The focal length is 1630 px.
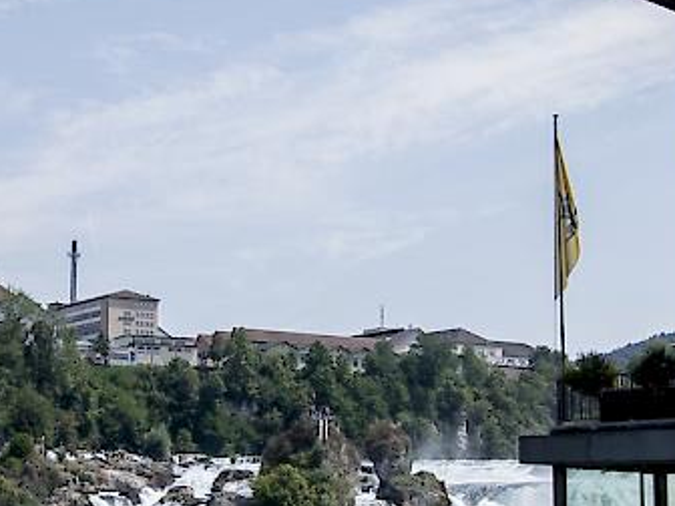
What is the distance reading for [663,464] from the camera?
22283mm

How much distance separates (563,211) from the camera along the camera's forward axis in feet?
81.0

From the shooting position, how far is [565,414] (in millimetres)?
23323

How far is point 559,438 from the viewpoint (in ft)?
73.4
